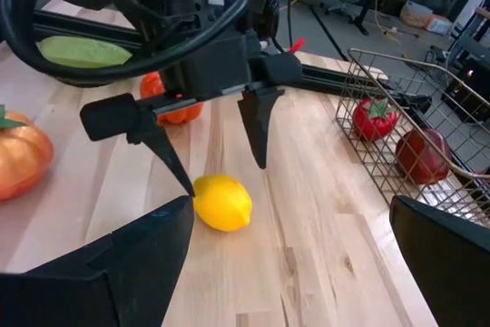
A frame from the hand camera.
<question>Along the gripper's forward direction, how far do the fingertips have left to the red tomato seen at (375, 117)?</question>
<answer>36.7 cm</answer>
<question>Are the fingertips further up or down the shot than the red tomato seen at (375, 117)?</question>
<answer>down</answer>
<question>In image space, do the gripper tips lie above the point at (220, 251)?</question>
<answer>yes</answer>
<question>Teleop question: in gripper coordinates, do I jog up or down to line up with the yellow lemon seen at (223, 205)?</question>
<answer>down</answer>
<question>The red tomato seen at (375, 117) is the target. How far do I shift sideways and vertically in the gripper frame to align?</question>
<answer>15.1 cm right; 4.3 cm down</answer>
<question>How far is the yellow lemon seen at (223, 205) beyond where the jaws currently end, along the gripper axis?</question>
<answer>15.1 cm</answer>
